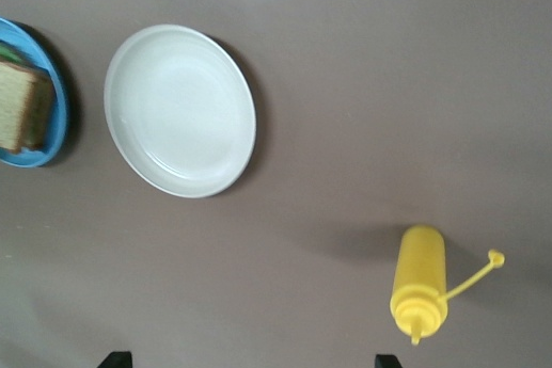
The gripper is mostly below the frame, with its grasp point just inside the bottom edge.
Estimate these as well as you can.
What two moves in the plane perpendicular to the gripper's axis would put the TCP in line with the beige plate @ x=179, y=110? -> left by 4.5 inches, up by 5.7 inches
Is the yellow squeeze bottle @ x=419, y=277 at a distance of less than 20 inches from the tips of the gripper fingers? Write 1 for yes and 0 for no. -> 1
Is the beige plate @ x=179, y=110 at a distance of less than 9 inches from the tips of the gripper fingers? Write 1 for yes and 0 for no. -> 0
